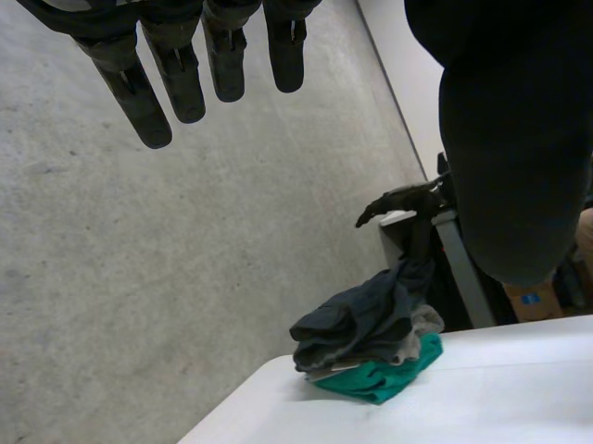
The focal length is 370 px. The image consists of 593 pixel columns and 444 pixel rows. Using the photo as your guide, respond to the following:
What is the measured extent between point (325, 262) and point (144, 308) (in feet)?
2.293

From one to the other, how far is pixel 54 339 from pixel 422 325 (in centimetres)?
61.2

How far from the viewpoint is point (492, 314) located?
5.052ft

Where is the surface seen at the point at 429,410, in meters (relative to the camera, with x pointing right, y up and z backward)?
(0.179, -0.251, -0.488)

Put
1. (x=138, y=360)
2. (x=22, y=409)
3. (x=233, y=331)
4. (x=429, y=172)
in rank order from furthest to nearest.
(x=429, y=172), (x=233, y=331), (x=138, y=360), (x=22, y=409)

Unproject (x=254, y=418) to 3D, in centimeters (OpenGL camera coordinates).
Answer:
(-7.8, -35.3, -65.8)

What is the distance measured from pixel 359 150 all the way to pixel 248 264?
41.61 inches

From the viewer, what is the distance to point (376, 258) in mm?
1618

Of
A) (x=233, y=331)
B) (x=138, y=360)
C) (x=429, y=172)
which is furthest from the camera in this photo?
(x=429, y=172)

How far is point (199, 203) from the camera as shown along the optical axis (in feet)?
3.007

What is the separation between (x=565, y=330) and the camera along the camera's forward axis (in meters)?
0.544

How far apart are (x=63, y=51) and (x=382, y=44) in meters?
2.251

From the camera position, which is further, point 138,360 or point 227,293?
point 227,293

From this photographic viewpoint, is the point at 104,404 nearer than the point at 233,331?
Yes

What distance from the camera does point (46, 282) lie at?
60.3 centimetres

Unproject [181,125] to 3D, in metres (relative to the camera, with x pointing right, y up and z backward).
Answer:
(-0.303, 0.261, -0.947)

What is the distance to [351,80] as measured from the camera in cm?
202.7

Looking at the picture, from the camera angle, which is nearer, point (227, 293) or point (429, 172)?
point (227, 293)

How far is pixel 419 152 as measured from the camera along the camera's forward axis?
2505mm

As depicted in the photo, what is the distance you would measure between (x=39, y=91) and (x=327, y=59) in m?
1.453

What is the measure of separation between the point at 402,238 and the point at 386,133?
0.727 metres

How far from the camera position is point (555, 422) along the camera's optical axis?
15.35 inches

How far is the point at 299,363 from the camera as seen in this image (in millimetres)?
604
